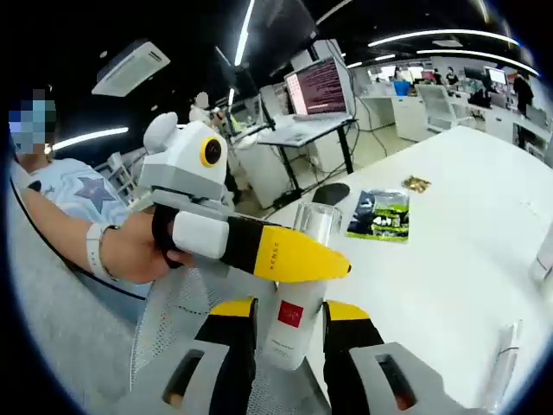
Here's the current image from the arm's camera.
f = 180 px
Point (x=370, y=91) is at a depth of 93.1in.
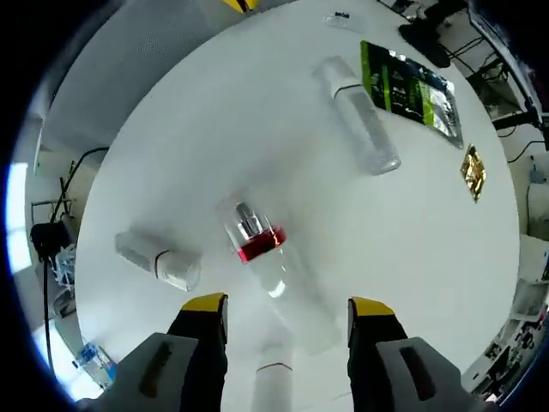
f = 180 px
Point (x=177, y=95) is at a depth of 5.9in.
